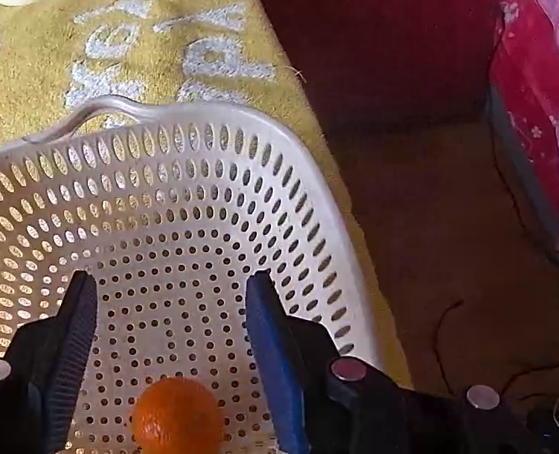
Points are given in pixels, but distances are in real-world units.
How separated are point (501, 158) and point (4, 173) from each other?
3.968 feet

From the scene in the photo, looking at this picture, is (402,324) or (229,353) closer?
(229,353)

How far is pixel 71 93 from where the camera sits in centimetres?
29.2

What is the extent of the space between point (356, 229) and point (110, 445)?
0.17 m

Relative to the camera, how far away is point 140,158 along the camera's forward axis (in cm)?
20.1

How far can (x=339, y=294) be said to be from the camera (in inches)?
6.72

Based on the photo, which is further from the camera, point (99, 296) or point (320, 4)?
point (320, 4)

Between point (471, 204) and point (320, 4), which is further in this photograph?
point (471, 204)

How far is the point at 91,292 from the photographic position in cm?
11.2

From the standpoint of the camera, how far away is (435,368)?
0.89 metres

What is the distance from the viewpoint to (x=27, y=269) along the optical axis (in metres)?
0.20

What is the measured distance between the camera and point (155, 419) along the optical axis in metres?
0.17

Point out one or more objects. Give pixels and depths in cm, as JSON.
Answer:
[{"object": "loose orange", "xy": [179, 421], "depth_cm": 16.5}, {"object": "white perforated basket", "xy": [141, 159], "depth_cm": 20.2}]

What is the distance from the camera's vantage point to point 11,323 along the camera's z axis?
7.39 inches

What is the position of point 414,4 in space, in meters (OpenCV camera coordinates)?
(0.334, -0.483, 0.928)

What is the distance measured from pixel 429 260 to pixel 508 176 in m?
0.35

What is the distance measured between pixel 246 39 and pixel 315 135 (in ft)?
0.35

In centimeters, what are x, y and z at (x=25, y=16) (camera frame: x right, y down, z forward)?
(-22.3, -19.1, 33.4)
